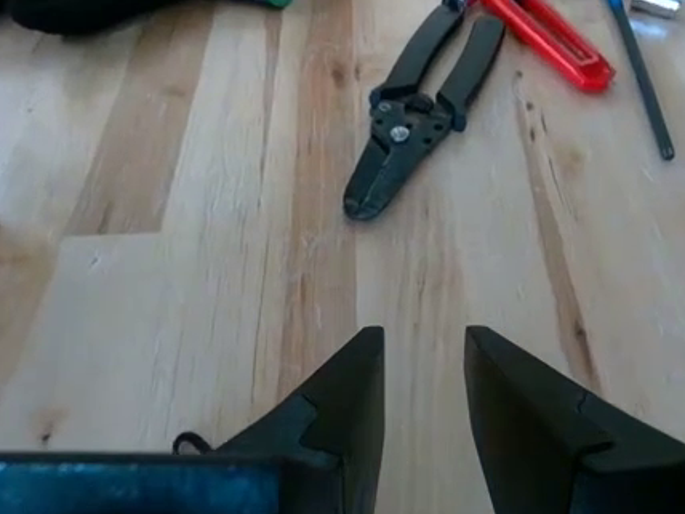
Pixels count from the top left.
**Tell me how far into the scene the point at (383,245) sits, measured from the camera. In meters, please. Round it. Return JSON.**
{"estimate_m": 0.22}

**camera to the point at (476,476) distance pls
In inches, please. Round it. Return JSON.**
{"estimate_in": 7}

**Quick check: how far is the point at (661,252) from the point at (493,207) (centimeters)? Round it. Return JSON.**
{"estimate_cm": 7}

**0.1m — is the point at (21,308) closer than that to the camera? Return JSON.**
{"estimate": false}

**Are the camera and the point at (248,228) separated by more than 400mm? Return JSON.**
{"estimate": false}

